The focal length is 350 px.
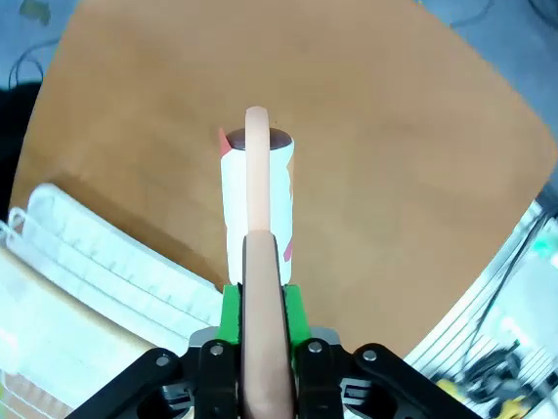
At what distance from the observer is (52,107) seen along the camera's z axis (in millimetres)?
352

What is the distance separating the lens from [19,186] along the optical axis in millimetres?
390

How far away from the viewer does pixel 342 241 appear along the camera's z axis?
1.326 feet

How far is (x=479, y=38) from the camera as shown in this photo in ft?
3.37

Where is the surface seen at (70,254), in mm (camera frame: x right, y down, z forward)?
(-274, 59, 409)

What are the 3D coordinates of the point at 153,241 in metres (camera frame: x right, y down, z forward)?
(-0.152, 0.039, 0.413)

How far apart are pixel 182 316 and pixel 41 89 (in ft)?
1.12

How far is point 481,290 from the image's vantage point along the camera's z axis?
54.2cm

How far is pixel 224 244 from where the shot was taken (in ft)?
1.34

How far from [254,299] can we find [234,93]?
274 millimetres

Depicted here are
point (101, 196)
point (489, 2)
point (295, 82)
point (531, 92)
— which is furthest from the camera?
point (531, 92)

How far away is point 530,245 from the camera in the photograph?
0.50 meters

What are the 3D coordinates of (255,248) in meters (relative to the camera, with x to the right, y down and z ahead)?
(-0.010, 0.016, 0.146)

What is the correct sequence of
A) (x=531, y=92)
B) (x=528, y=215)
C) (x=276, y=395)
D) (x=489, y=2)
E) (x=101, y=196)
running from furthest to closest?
(x=531, y=92) > (x=489, y=2) > (x=528, y=215) > (x=101, y=196) > (x=276, y=395)

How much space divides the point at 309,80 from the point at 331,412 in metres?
0.32

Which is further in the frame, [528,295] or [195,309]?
[528,295]

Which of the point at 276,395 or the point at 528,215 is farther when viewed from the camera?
the point at 528,215

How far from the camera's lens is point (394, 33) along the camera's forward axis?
319 mm

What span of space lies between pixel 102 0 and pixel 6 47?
121.5 cm

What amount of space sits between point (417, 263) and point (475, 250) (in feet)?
0.27

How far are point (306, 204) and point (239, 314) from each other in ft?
0.90

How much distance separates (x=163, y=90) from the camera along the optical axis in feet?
1.14

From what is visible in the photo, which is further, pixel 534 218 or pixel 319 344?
pixel 534 218
